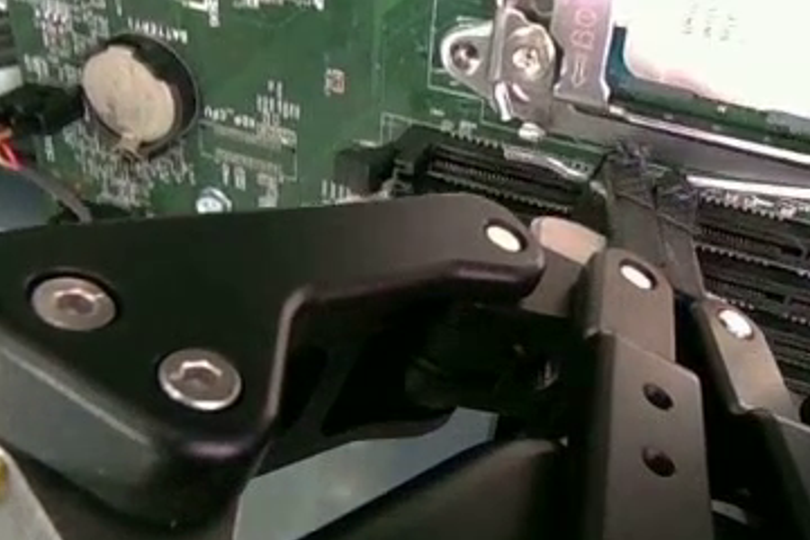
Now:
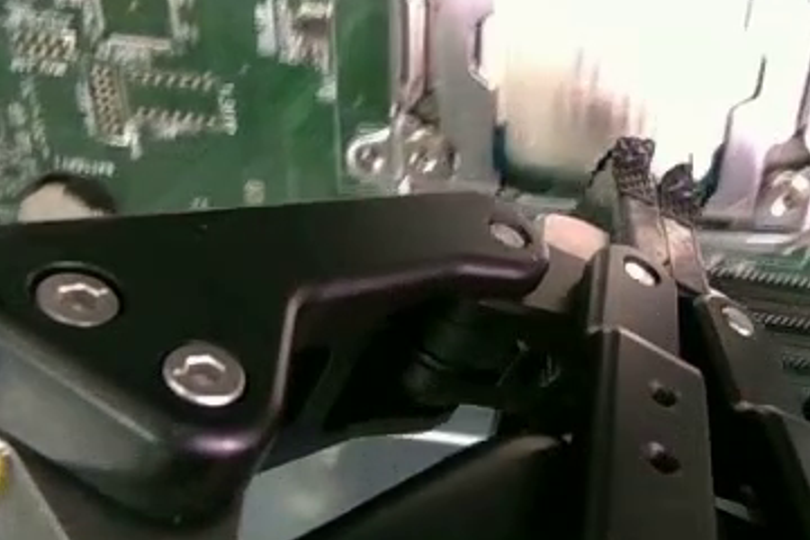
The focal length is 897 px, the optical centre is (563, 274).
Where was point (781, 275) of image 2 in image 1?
out of view
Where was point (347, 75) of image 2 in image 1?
out of view
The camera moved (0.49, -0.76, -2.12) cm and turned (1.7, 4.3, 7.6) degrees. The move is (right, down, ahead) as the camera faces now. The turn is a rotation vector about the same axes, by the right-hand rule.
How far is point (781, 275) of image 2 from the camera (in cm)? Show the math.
In image 1: out of view, so can't triangulate
Depth by eye: about 18.4 cm
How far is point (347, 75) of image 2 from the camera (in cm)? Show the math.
In image 1: out of view, so can't triangulate
Depth by eye: about 17.1 cm
